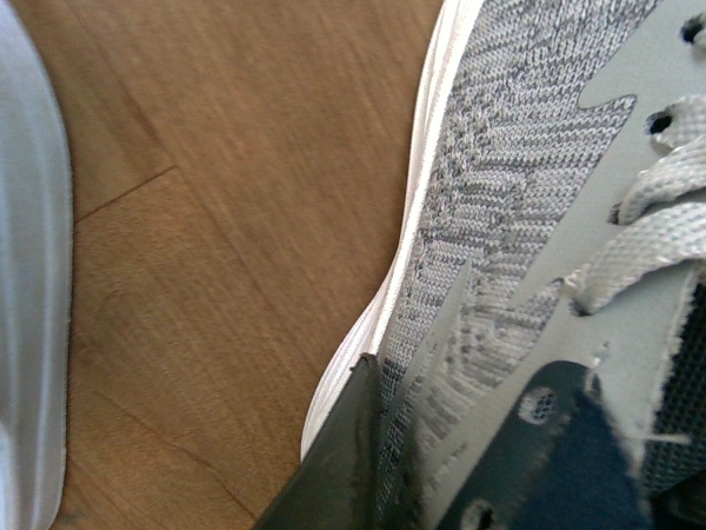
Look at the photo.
the point at 651,5 or the point at 252,277 nearer camera	point at 651,5
camera-to-point at 660,289 distance (centimetres)	6.2
the point at 358,17 distance to camera (centimetres)	12.9
closest to lens, the point at 182,172 or the point at 665,225	point at 665,225
depth of the point at 683,269 (centimetres)	6.1
